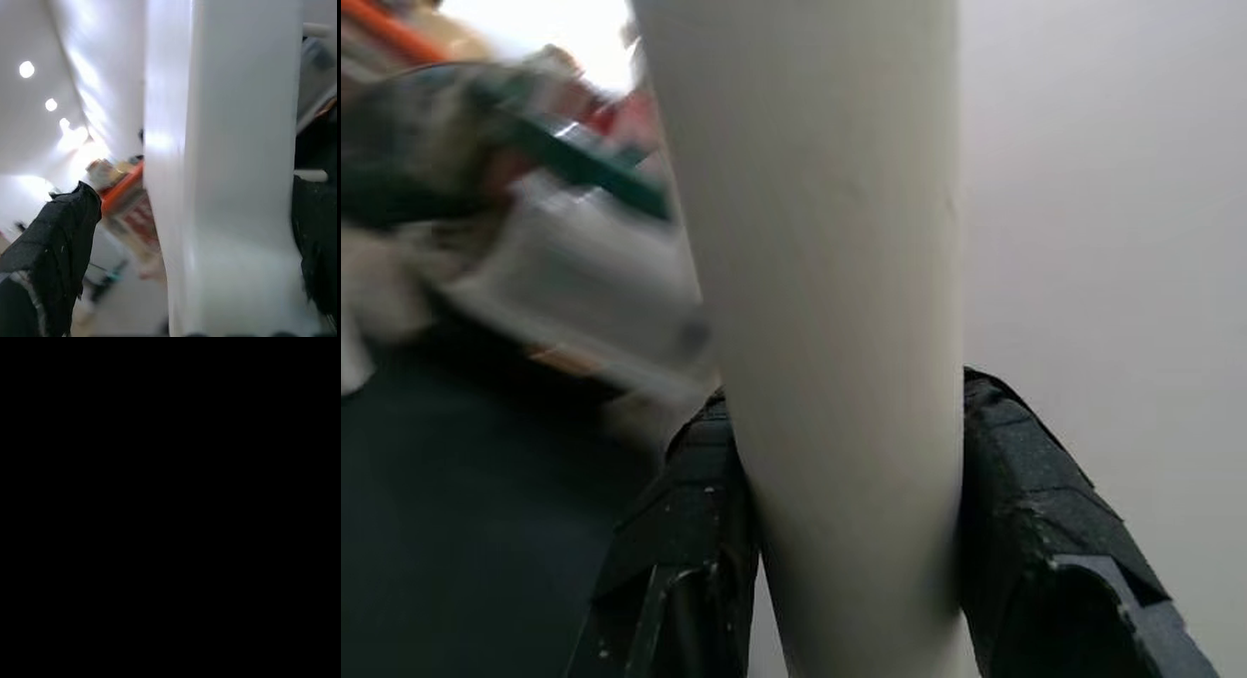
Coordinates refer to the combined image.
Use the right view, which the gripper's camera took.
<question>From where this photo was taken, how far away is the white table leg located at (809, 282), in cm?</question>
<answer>Close to 5.7 centimeters.</answer>
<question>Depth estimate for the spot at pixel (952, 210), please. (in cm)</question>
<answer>I'd estimate 6.0 centimeters.</answer>
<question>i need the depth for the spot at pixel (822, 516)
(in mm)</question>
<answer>Depth: 67 millimeters.</answer>
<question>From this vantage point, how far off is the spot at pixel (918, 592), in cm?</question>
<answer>Maybe 7.2 centimeters.</answer>
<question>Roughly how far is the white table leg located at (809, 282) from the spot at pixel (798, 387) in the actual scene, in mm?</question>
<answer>11 millimeters or so.</answer>
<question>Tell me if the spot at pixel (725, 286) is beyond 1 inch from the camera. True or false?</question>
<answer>true</answer>
